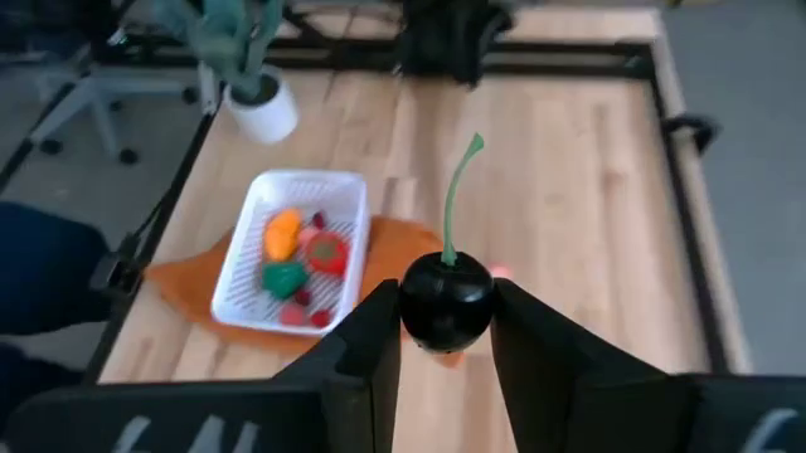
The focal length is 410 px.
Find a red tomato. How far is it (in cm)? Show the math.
Location: (325, 249)
Edge pixels: (322, 271), (330, 232)
Span in pixels = sqrt((330 - 322)**2 + (271 - 232)**2) = 40 px
Real span ~ 5.0 cm
Depth = focal length * real span / span in pixels = 410 * 5.0 / 40 = 51.2 cm
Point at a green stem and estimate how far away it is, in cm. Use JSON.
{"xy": [448, 256], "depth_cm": 10.2}
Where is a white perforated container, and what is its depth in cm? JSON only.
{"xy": [311, 190], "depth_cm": 54.1}
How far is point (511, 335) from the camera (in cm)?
8.3
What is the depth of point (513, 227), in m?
0.57
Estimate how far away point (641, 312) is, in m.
0.50
